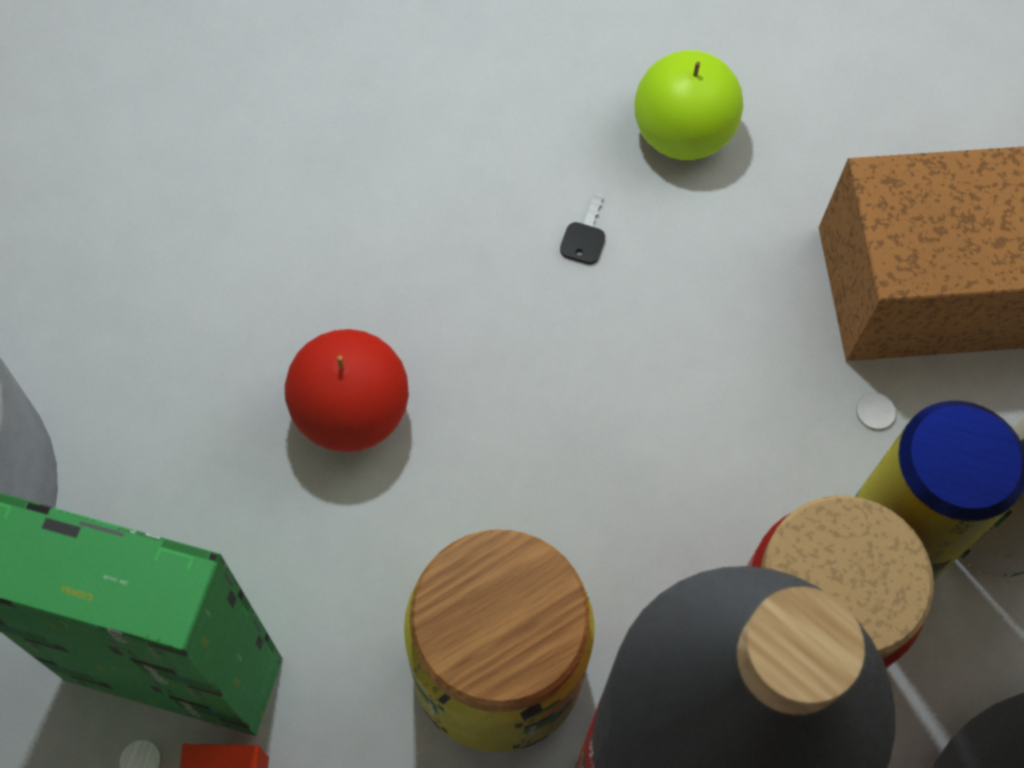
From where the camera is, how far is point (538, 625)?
1.873ft

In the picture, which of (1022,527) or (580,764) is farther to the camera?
(1022,527)

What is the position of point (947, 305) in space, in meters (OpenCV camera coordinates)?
(0.213, -0.038, 0.680)

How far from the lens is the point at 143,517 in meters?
0.69

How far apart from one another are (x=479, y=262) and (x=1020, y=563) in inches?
12.37

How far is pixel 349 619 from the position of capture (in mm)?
672

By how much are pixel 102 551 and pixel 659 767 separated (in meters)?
0.22

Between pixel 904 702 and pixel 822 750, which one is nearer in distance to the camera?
pixel 822 750

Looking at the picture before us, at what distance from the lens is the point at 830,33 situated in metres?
0.82

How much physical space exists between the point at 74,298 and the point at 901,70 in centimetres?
48.5

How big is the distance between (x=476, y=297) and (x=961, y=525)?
11.38 inches

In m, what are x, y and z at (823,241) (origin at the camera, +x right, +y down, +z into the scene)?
(0.170, -0.078, 0.757)

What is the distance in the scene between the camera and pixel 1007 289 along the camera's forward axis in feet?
2.20

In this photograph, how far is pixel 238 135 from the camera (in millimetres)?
784

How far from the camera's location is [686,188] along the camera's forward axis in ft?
2.54

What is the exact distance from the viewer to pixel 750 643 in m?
0.35
